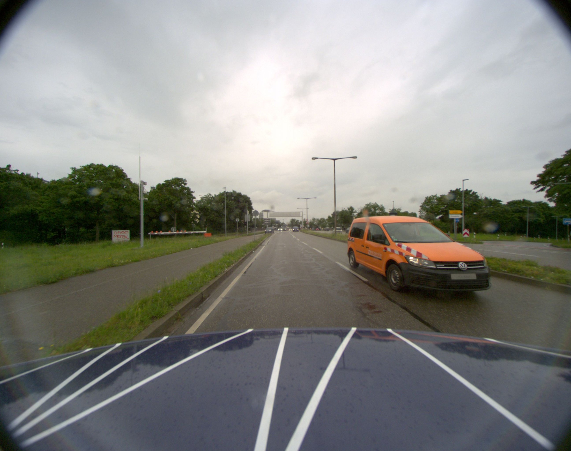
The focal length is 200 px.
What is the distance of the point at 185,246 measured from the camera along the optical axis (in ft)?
50.6

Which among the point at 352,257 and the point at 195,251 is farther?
the point at 195,251

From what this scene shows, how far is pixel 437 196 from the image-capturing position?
59.1m

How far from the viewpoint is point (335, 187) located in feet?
82.9

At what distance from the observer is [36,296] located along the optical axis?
4.66 m

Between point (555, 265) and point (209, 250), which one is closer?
point (555, 265)

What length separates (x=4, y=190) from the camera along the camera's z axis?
88.9 ft

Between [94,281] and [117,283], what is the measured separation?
0.81 meters

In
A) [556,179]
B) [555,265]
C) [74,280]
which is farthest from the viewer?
[556,179]

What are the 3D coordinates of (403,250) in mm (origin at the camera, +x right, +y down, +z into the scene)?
(3274, 638, 5636)

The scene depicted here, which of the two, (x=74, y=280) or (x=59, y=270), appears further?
(x=59, y=270)

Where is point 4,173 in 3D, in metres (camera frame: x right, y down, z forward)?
(-39.35, -7.53, 27.92)

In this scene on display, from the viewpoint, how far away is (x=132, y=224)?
1553 inches

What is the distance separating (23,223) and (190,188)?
25.0 meters

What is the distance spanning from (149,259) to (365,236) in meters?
9.69

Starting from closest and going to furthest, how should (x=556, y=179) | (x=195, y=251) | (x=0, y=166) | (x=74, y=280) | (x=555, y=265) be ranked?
(x=74, y=280), (x=555, y=265), (x=195, y=251), (x=556, y=179), (x=0, y=166)

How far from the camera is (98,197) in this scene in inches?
1188

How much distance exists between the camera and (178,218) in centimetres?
4545

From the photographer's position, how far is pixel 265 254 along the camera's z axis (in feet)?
41.6

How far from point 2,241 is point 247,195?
148ft

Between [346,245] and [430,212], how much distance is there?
218 ft

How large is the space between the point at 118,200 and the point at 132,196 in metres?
2.71

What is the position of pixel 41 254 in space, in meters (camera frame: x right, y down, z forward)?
(-18.77, 2.02, 15.35)
